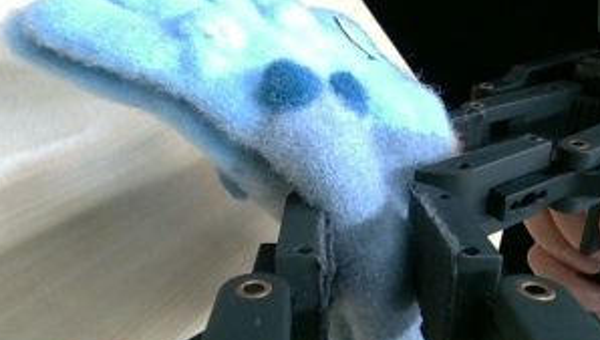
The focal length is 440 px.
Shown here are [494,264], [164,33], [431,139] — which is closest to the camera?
[494,264]

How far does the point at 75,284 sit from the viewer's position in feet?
0.47

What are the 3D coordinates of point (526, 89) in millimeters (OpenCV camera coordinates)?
(89, -32, 166)

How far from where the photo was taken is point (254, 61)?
0.300 feet

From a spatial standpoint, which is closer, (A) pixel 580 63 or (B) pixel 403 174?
(B) pixel 403 174

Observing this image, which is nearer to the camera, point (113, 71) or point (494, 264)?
point (494, 264)

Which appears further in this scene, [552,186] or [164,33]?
[552,186]

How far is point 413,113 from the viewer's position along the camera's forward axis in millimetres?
107

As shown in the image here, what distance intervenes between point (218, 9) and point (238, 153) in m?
0.03

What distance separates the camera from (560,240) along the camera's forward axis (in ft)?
0.62

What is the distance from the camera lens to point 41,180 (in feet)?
0.50

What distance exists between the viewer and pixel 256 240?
20.1cm

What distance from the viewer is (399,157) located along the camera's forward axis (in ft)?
0.34

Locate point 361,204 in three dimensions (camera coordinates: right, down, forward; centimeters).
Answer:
(1.3, 0.7, 8.8)

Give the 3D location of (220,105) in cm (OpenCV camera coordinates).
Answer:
(-1.5, -1.2, 8.7)

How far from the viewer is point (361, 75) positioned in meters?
0.10

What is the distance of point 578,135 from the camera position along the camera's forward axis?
5.01 inches

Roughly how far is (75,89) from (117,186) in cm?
4.3

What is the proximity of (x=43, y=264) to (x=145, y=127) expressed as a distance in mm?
71

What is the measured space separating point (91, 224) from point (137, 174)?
2.9 centimetres

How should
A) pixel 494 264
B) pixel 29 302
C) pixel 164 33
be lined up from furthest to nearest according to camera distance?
pixel 29 302 → pixel 164 33 → pixel 494 264

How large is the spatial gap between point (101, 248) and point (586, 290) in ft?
0.68

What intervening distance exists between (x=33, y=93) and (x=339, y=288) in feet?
0.46
